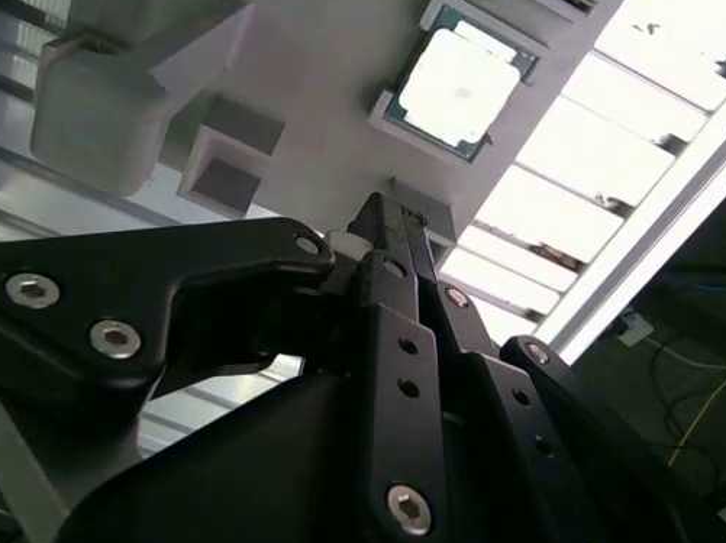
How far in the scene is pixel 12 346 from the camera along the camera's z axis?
0.066 metres

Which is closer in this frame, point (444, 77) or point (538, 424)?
point (538, 424)

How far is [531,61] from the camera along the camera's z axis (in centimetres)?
24.7

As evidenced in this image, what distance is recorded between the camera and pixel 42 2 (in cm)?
25.6

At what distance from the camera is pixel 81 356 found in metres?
0.066

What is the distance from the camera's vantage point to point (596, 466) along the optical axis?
9.9cm

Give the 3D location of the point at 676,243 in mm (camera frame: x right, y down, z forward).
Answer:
(169, -15, 312)

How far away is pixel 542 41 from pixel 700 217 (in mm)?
133

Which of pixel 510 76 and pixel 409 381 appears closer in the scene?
pixel 409 381

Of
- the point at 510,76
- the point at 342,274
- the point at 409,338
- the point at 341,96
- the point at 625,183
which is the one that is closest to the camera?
the point at 409,338

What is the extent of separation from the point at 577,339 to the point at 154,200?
260 mm

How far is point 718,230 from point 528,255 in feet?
3.477

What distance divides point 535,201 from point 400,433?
251mm

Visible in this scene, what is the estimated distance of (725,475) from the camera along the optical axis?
1651 mm

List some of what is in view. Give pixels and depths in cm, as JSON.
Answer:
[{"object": "cpu", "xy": [455, 84], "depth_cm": 25.0}]

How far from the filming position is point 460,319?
12.0 cm

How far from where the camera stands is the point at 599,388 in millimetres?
1472

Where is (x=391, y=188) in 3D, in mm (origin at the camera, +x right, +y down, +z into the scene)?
(15, -42, 293)
